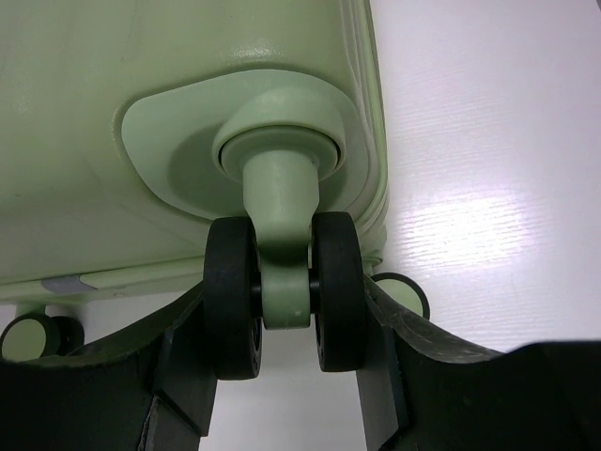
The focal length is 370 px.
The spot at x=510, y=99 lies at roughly 12.9 inches from the camera.
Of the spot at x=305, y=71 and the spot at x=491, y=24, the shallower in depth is the spot at x=305, y=71.
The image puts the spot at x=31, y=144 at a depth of 5.2 inches.
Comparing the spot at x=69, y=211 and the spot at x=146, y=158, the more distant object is the spot at x=69, y=211.
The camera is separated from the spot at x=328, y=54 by 4.7 inches.
